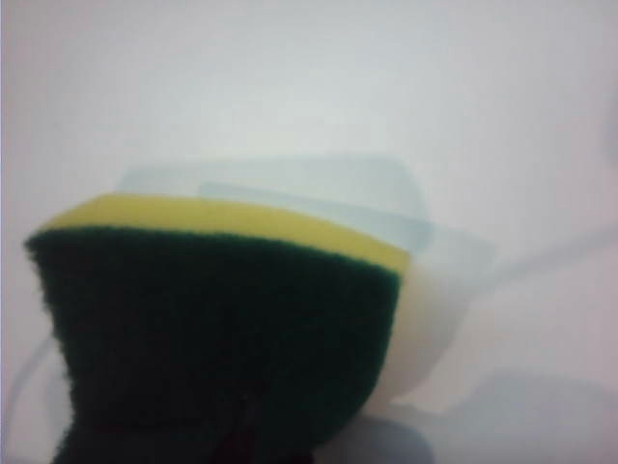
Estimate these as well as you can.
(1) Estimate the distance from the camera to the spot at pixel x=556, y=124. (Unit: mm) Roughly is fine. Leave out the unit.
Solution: 90
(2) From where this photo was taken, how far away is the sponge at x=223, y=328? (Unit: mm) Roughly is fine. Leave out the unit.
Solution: 111
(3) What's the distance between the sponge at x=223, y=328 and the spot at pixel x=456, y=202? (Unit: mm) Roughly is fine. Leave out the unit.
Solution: 64
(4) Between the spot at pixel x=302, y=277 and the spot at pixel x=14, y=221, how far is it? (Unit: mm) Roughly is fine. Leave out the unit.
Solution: 103
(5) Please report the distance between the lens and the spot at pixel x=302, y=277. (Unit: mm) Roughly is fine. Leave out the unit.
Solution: 106
